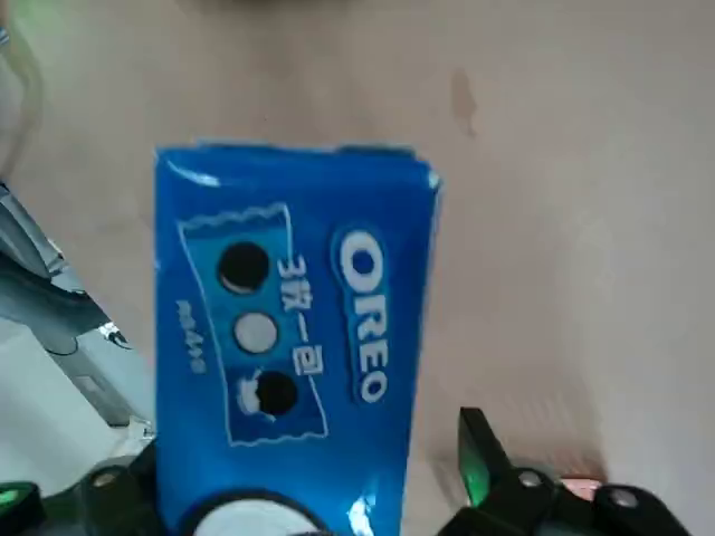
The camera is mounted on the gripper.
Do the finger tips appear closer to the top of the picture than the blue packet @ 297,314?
No.
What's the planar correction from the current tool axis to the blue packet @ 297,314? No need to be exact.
Approximately 0 inches left and 2 inches up.
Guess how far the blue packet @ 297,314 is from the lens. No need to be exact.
It's about 3 inches away.
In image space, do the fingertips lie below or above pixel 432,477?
The fingertips appear above pixel 432,477 in the camera image.
